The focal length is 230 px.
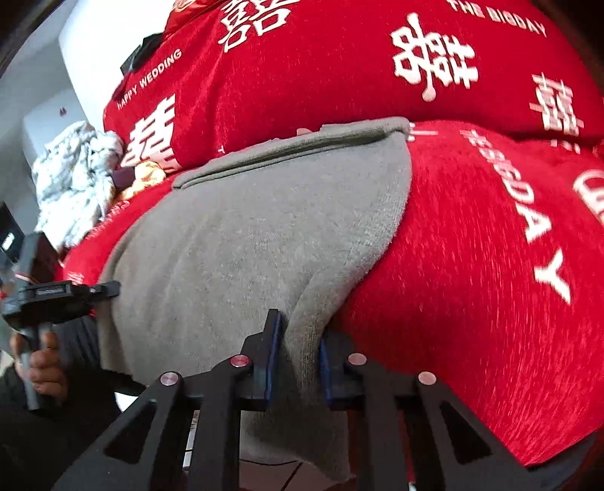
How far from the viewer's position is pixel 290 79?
40.3cm

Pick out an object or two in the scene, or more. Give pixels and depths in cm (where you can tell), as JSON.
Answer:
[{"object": "red cover", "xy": [491, 283], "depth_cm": 9.2}, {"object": "back cushion", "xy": [340, 68], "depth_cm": 35.4}, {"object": "garment", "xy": [245, 246], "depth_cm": 16.9}, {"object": "pale crumpled cloth", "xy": [72, 181]}]

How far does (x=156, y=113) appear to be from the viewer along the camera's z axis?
0.610 metres

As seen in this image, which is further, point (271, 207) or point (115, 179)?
point (115, 179)

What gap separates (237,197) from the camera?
238 mm

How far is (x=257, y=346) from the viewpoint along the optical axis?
92 millimetres

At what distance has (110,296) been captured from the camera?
198 mm

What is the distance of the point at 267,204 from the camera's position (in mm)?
203

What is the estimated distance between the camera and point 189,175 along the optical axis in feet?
1.260

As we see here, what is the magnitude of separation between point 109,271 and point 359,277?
1.030ft

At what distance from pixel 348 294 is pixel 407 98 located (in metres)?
0.455

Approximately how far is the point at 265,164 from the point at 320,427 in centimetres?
29.9

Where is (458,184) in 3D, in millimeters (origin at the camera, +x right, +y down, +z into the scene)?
(132, -59, 148)

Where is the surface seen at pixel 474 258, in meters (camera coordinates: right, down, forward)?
(0.102, 0.001, 0.105)

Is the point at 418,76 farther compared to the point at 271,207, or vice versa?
the point at 418,76

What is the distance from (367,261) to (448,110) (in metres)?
0.456

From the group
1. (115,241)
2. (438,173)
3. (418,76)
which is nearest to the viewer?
(438,173)

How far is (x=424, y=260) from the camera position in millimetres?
116
